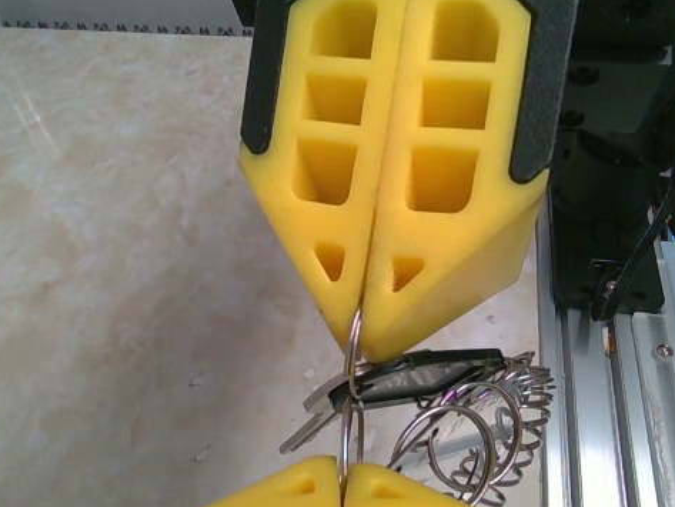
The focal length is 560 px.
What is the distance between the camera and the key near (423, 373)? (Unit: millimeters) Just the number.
111
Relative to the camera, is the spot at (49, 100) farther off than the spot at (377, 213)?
Yes
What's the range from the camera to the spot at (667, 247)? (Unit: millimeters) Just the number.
412
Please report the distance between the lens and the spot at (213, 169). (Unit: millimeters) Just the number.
504
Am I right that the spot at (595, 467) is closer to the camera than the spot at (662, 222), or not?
Yes
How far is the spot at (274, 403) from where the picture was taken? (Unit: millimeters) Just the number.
346
